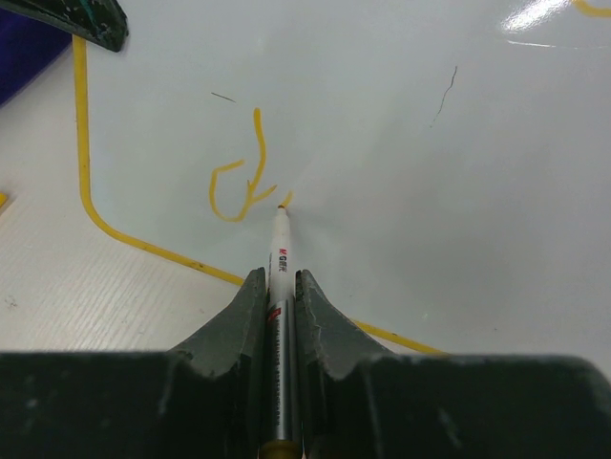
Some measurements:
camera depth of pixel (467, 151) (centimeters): 17.7
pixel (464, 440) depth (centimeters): 3.1
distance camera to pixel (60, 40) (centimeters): 27.6
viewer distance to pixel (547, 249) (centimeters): 19.7
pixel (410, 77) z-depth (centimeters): 16.3
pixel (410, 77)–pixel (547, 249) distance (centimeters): 10.5
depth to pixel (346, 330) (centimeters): 9.2
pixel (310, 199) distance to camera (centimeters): 20.5
